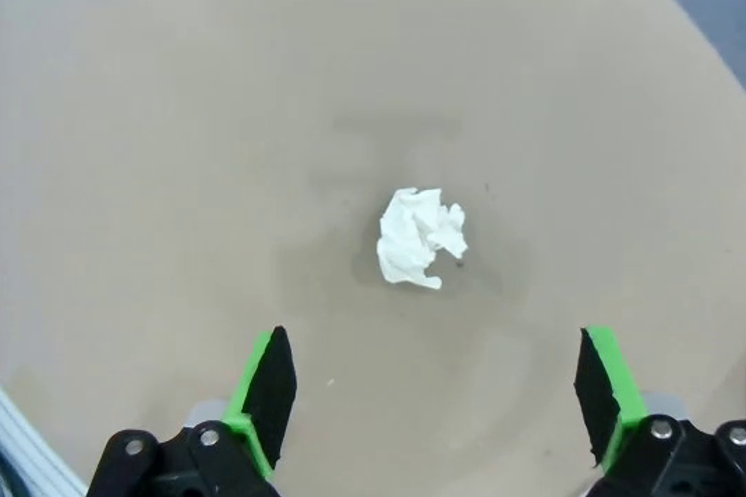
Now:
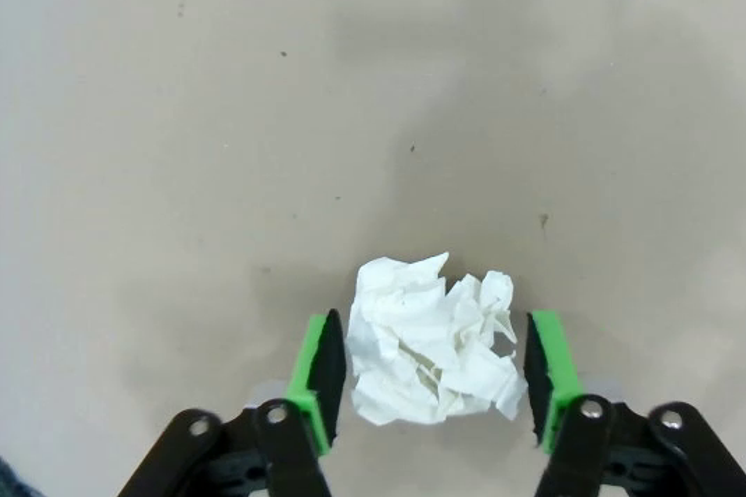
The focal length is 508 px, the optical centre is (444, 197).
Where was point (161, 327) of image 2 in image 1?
[258, 237]
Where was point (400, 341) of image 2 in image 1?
[421, 221]
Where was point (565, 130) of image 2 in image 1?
[494, 145]
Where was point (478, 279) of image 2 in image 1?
[449, 206]
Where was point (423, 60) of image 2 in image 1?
[437, 108]
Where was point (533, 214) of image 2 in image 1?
[478, 182]
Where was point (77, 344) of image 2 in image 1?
[176, 253]
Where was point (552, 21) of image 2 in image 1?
[492, 99]
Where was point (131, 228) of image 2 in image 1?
[262, 171]
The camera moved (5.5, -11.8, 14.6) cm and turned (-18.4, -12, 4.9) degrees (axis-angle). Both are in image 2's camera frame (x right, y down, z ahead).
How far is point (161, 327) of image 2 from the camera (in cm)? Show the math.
Match in image 1: (258, 237)
Lens distortion: too large to triangulate
Depth ≈ 16.9 cm
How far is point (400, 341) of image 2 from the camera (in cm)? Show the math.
Match in image 1: (421, 221)
Lens distortion: small
With the camera's turn undone = (421, 221) rotated by (18.4, 12, -4.9) degrees = (525, 50)
Disparity in y = 50 - 341 = -291 px
Pixels from centre = 50 - 197 = -147 px
Depth = (focal length × move down - pixels from centre × move ahead) / disparity = (508 × (-11.8) - (-147) × 14.6) / (-291) = (-5994.4 - (-2146.2)) / (-291) = -3848.2 / (-291) = 13.2 cm
